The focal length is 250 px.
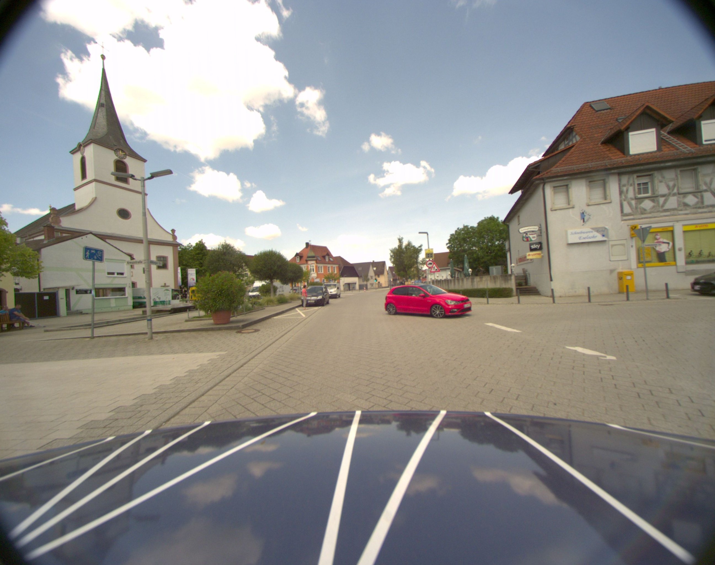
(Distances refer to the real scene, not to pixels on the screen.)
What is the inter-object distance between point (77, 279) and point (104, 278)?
214 cm

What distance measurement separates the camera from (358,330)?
347 inches

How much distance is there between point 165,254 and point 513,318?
57.2 meters

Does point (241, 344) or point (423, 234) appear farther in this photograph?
point (423, 234)

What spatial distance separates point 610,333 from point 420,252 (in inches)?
643

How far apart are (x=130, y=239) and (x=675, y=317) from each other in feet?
198

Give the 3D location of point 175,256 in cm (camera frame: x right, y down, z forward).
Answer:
(-3572, -556, 4893)

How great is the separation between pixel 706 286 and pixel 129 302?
4556cm

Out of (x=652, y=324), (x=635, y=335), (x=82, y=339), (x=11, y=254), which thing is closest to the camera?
(x=635, y=335)

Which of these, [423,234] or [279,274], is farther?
[279,274]

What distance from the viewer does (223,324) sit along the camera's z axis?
966 cm

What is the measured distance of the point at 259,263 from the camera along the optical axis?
20.5m

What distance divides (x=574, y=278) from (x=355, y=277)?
61.9 meters

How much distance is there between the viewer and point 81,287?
24653mm

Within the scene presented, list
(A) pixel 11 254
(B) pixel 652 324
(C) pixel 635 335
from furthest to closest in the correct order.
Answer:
(A) pixel 11 254, (B) pixel 652 324, (C) pixel 635 335

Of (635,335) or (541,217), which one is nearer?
(635,335)

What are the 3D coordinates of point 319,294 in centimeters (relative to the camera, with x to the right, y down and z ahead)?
(-307, 70, 1949)

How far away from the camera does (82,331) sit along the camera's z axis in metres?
11.7

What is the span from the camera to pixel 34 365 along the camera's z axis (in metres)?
6.21

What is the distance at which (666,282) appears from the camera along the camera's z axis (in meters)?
14.2

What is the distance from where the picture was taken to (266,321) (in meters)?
11.7

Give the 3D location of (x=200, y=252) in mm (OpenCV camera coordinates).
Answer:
(-32093, -6733, 50740)

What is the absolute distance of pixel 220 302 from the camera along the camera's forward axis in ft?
30.3
